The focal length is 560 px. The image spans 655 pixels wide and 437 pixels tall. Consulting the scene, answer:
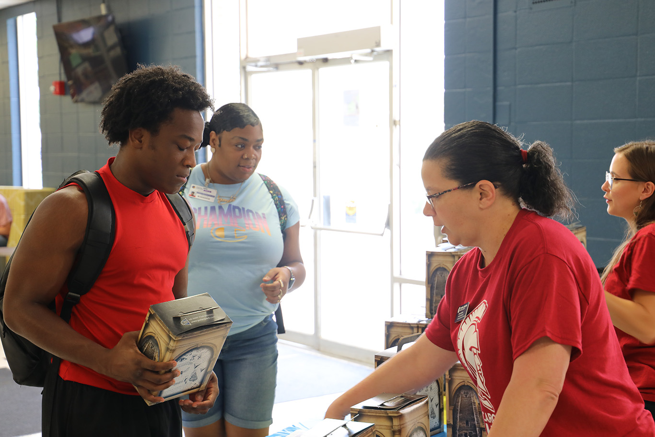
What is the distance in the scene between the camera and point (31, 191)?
5.96 meters

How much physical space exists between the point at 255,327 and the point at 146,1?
451 centimetres

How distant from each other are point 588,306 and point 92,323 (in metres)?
1.07

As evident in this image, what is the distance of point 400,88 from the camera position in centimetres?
422

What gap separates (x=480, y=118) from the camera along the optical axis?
338 centimetres

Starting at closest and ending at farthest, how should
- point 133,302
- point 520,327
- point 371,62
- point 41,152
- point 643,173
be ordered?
point 520,327 → point 133,302 → point 643,173 → point 371,62 → point 41,152

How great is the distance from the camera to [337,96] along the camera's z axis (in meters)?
4.70

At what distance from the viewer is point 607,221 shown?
297 centimetres

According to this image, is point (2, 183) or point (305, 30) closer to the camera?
point (305, 30)

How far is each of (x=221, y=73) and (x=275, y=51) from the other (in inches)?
22.4

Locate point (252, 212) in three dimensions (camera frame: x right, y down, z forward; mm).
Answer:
(-291, -24, 2178)

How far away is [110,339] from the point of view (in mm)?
1296

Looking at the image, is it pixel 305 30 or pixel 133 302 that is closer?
pixel 133 302

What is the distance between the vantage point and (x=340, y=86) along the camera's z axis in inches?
184

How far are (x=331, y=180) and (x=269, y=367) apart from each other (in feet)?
9.50

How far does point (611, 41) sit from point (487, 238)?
2218mm

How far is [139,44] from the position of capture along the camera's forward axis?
222 inches

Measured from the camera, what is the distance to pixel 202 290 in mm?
2094

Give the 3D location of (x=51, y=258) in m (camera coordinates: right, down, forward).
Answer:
(-0.59, 0.09, 1.20)

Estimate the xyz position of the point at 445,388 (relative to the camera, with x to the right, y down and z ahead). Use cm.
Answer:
(37, 53, 175)

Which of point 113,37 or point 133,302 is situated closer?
point 133,302

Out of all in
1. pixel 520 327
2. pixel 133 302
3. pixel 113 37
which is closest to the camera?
pixel 520 327

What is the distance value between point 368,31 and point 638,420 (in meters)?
3.46
